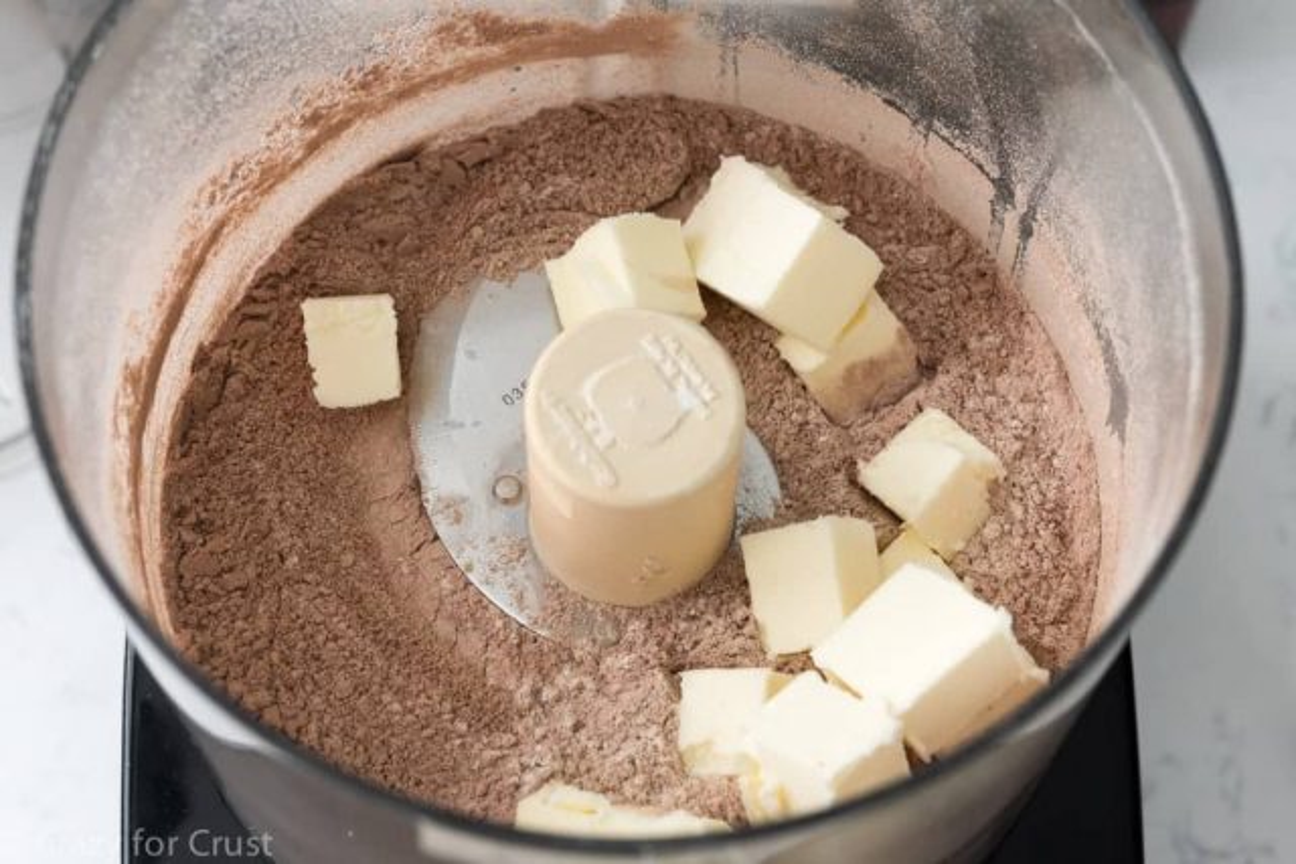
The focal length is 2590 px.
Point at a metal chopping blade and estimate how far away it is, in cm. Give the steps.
Pixel: (495, 454)
Edge pixels: (442, 304), (600, 644)
Apparent span = √((600 − 442)² + (644 − 304)²) = 375 px
Physical span ≈ 7.5 cm
Distance from the camera = focal length × physical span ÷ apparent span = 2590 × 7.5 ÷ 375 = 51.8 cm
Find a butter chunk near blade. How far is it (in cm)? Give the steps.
Pixel: (930, 658)
Edge pixels: (841, 626), (1019, 693)
Apparent span = √((1019 − 841)² + (693 − 626)²) = 190 px
Physical span ≈ 3.4 cm
Distance from the camera = focal length × physical span ÷ apparent span = 2590 × 3.4 ÷ 190 = 46.3 cm
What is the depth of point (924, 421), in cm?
50.3
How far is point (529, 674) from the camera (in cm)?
48.8
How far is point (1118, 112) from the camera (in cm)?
47.1
